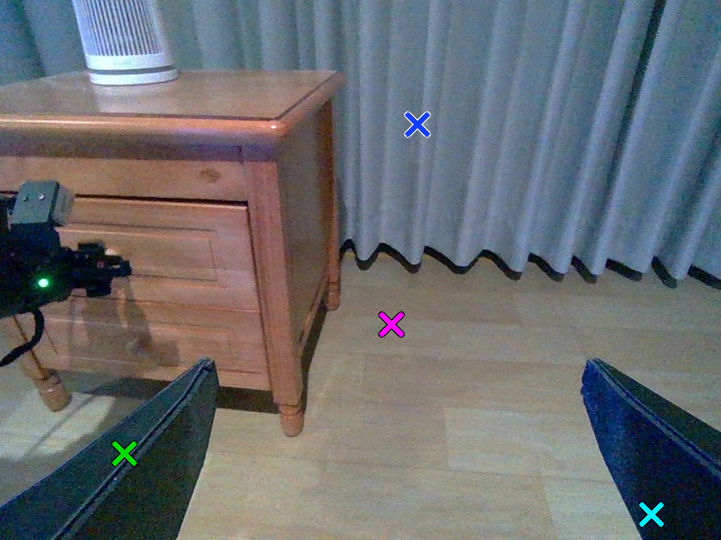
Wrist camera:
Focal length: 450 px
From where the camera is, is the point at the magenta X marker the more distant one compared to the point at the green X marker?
Yes

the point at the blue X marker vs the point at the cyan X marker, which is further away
The point at the blue X marker

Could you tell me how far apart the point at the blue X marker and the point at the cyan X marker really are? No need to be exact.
~956 mm

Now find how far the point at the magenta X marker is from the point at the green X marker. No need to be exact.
~921 mm

